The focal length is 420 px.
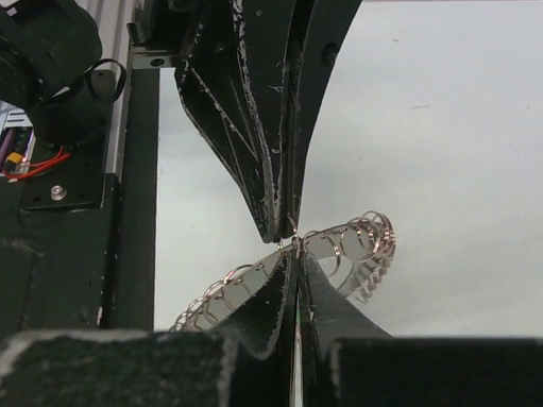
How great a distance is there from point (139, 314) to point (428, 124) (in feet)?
1.227

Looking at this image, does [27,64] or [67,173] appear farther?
[67,173]

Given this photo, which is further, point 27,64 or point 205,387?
point 27,64

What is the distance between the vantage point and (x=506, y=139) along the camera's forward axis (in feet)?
1.551

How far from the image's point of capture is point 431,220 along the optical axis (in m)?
0.405

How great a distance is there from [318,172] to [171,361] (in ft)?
1.351

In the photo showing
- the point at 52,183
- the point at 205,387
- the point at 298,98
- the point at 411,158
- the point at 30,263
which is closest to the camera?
the point at 205,387

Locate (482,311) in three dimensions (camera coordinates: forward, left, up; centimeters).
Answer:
(34.9, -18.6, -9.5)

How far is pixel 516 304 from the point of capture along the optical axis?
0.353 metres

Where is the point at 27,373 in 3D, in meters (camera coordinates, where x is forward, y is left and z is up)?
(0.034, 0.019, -0.013)

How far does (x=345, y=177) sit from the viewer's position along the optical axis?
0.435 meters

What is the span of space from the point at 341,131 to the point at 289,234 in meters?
0.315

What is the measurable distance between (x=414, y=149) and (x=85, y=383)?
46.9 centimetres

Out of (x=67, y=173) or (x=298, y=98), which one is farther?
(x=67, y=173)

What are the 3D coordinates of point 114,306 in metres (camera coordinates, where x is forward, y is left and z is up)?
(0.357, 0.132, -0.087)

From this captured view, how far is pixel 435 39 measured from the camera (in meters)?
0.584

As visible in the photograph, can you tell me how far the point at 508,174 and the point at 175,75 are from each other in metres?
0.395

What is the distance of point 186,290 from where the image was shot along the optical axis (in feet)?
1.183

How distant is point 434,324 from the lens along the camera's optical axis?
0.343m

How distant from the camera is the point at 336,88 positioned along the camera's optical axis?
517 mm

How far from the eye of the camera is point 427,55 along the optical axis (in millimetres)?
562

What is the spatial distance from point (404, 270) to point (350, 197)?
0.093 meters

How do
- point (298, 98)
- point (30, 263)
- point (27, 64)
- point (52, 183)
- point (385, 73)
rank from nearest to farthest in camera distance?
point (298, 98), point (27, 64), point (30, 263), point (52, 183), point (385, 73)
